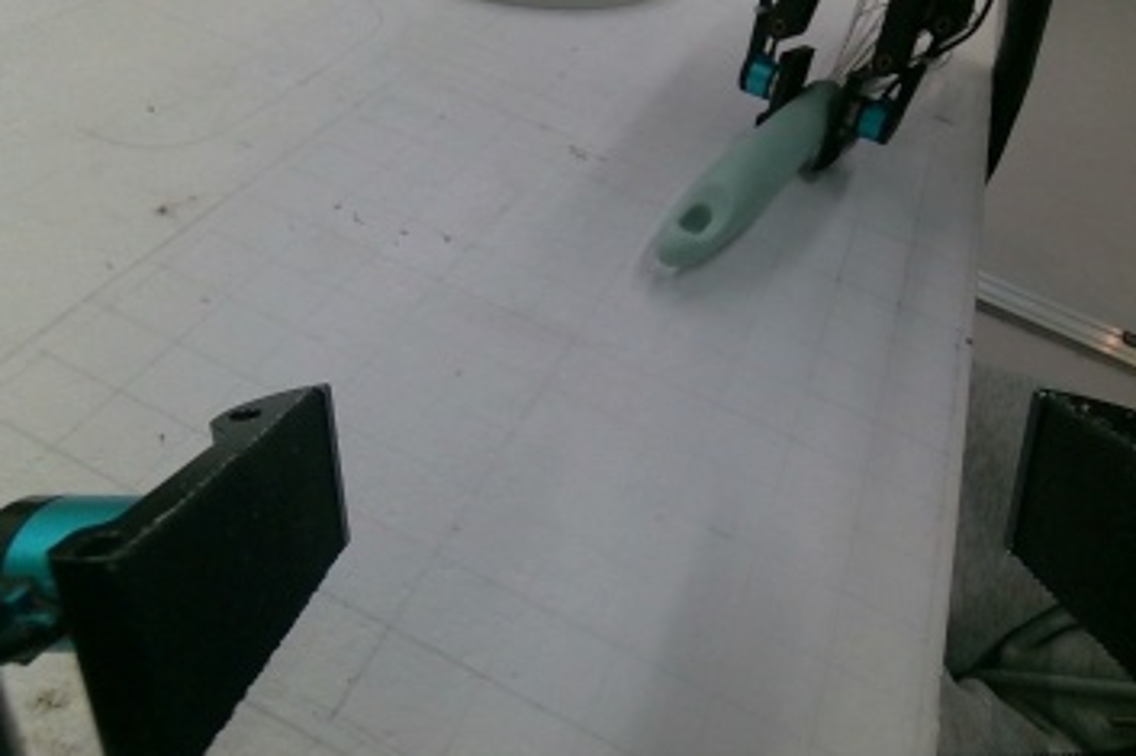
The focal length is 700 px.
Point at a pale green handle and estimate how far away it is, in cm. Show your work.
Position in the image: (738, 184)
Edges: (727, 155), (771, 198)
Apparent size = √((771 − 727)² + (198 − 155)²) = 62 px
Real size ≈ 2.3 cm
Depth = focal length × real size / apparent size = 700 × 2.3 / 62 = 26.0 cm
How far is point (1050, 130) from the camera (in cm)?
172.5
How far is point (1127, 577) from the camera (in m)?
0.08
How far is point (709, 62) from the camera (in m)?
0.35
